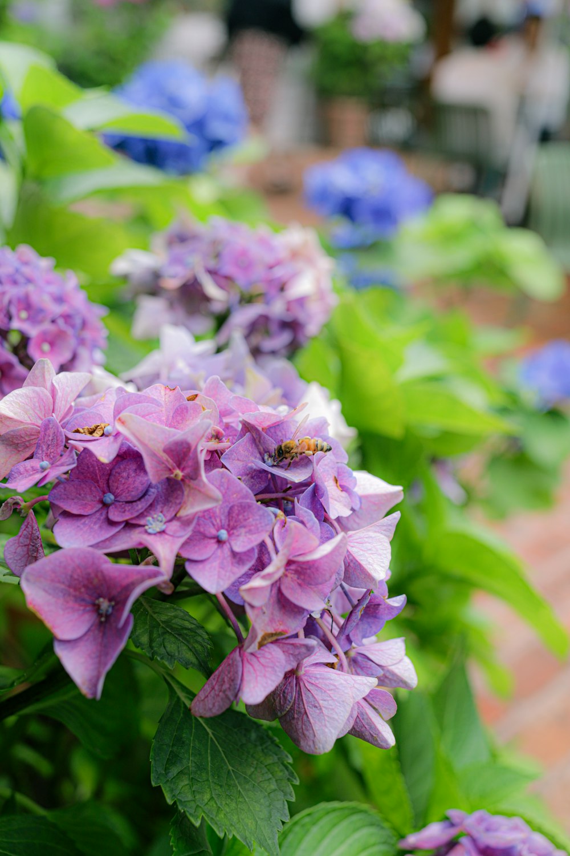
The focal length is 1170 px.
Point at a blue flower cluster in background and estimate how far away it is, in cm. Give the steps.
Location: (191, 109)
Edges: (107, 134), (247, 116)
Apparent size = √((247 - 107)² + (134 - 116)²) = 141 px
Actual size ≈ 13.5 cm
Distance from the camera = focal length · actual size / apparent size = 1170 · 13.5 / 141 = 112.0 cm
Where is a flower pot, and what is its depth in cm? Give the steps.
Location: (345, 121)
Edges: (341, 97), (350, 147)
Apparent size = √((350 - 341)² + (147 - 97)²) = 51 px
Actual size ≈ 21.5 cm
Distance from the camera = focal length · actual size / apparent size = 1170 · 21.5 / 51 = 493.2 cm
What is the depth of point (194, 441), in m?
0.459
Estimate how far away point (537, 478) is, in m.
1.189
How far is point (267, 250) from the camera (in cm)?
72.0
